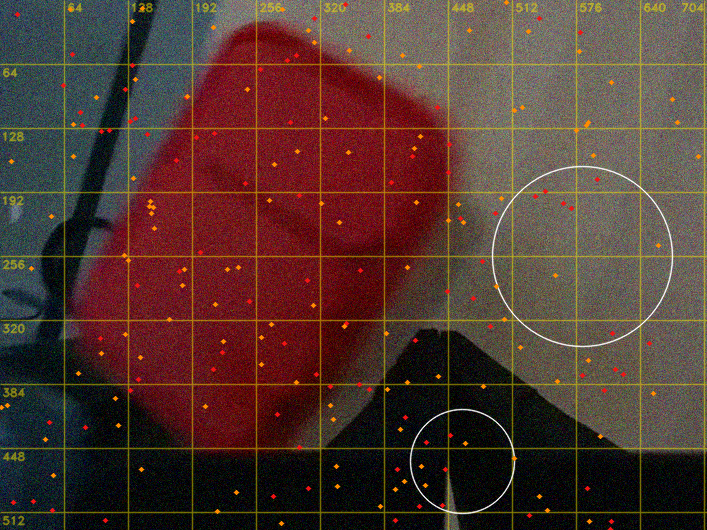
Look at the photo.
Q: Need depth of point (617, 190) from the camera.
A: Roughly 133 millimeters.
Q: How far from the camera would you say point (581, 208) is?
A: It's roughly 135 millimeters from the lens.
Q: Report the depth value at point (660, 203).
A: 129 millimeters or so.
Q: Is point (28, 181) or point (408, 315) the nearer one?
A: Point (408, 315).
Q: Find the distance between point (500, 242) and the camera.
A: Around 142 millimeters.
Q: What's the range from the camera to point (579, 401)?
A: Approximately 132 millimeters.
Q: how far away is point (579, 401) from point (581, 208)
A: I'd say 57 millimeters.
